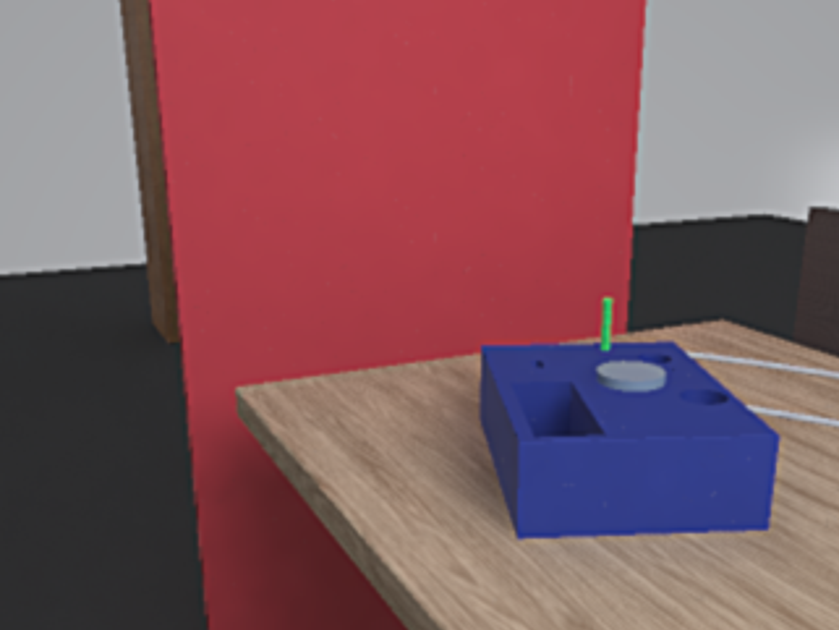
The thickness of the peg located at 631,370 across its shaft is 1.9 in.
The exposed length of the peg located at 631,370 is 0.3 in.
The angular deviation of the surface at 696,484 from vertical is 0 deg.
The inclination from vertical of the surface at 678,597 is 90 deg.
